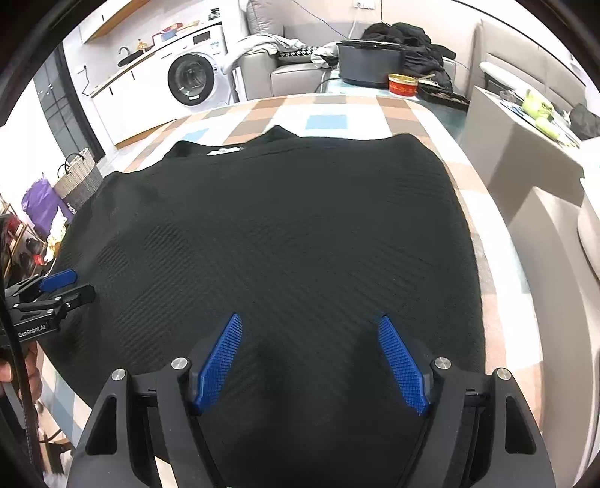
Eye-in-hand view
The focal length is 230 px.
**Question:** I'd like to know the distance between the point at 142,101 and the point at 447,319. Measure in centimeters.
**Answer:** 284.4cm.

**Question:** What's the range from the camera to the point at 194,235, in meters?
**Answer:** 0.189m.

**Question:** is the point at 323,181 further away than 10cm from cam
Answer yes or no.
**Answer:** Yes.

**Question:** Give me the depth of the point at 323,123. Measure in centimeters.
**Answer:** 33.3cm.

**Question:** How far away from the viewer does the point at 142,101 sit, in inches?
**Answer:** 58.7in.

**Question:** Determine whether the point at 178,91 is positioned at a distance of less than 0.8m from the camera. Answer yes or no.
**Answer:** No.

